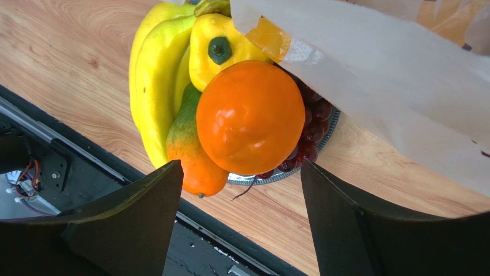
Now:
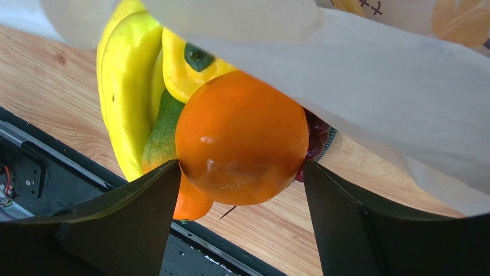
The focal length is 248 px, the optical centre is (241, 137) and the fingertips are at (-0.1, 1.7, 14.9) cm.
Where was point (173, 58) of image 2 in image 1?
[199, 53]
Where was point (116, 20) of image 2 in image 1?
[150, 26]
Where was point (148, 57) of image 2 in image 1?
[175, 57]
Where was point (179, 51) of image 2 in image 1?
[204, 47]
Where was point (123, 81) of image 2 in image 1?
[153, 75]
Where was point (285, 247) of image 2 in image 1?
[290, 237]
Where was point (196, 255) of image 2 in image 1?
[206, 246]
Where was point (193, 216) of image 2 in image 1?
[210, 190]
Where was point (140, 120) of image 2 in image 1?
[165, 111]
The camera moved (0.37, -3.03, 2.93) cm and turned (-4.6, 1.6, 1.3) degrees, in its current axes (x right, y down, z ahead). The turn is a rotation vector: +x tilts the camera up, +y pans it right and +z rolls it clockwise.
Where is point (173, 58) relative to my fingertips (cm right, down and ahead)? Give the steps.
Same point in image 1: (199, 53)
Lens distortion: small
Without the rotation = (199, 53) rotated by (4.6, -1.6, -1.3) degrees = (188, 31)
Disparity in y = 31 - 58 = -27 px
Pixels from centre = 31 - 137 = -106 px
Depth = (focal length · move down - pixels from centre · move ahead) / disparity = (248 · (-3.03) - (-106) · 2.93) / (-27) = (-751.44 - (-310.58)) / (-27) = -440.86 / (-27) = 16.3 cm
Right of the camera = (x - centre x) · depth / focal length = (173 - 241) · 16.3 / 248 = -4.5 cm
Down from the camera = (y - centre y) · depth / focal length = (58 - 137) · 16.3 / 248 = -5.2 cm
From the fingertips = (right, down, depth) - fingertips = (-4.5, -5.2, 16.3) - (-0.1, 1.7, 14.9) = (-4.4, -6.9, 1.4) cm
Between the fingers? no
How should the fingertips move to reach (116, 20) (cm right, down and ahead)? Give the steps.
Same point in image 1: (150, 26)
Lens distortion: small
Without the rotation = (150, 26) rotated by (4.6, -1.6, -1.3) degrees = (135, 2)
Disparity in x = 135 - 116 = 19 px
Pixels from centre = 135 - 241 = -106 px
Depth = (focal length · move right - pixels from centre · move ahead) / disparity = (248 · 0.37 - (-106) · 2.93) / 19 = (91.76 - (-310.58)) / 19 = 402.34 / 19 = 21.2 cm
Right of the camera ≈ -10.9 cm
Down from the camera ≈ -10.1 cm
From the fingertips = (right, down, depth) - fingertips = (-10.9, -10.1, 21.2) - (-0.1, 1.7, 14.9) = (-10.8, -11.8, 6.3) cm
Between the fingers? no
